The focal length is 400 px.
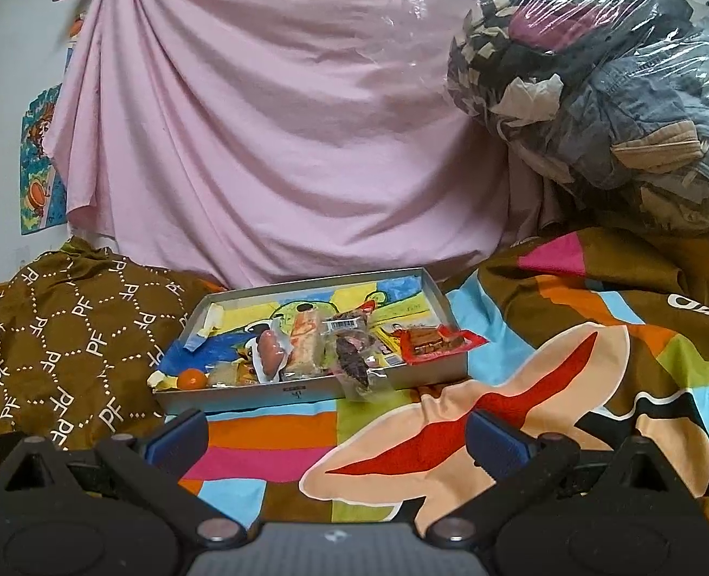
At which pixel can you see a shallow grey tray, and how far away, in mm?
(280, 393), 401 mm

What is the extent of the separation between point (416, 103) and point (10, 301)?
2.500ft

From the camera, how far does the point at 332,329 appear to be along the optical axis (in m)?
0.463

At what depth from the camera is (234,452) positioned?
0.354 metres

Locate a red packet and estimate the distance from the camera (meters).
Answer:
(437, 343), 0.420 meters

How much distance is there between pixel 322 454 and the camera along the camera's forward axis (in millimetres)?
359

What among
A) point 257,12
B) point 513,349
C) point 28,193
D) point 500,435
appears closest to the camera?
point 500,435

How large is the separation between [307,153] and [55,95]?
71.2 centimetres

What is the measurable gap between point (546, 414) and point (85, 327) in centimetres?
54.9

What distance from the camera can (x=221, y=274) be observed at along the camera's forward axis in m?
0.676

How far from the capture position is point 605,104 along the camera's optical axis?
37.9cm

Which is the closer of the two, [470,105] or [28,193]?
[470,105]

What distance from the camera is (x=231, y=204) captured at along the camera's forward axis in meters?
0.683

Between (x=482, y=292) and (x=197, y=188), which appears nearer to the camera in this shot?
(x=482, y=292)

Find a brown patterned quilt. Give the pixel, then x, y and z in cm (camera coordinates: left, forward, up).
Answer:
(36,330), at (43.8, 42.5, -5.0)

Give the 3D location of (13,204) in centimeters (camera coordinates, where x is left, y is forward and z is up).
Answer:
(88.2, 75.1, 24.1)

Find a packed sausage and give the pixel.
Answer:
(270, 353)

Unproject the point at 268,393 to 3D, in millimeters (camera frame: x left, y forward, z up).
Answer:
(89, 400, -109)

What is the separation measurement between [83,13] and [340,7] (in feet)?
2.284

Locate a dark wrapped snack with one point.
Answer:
[353, 365]

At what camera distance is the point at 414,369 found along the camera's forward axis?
0.401 metres

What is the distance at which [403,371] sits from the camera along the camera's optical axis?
0.401 metres
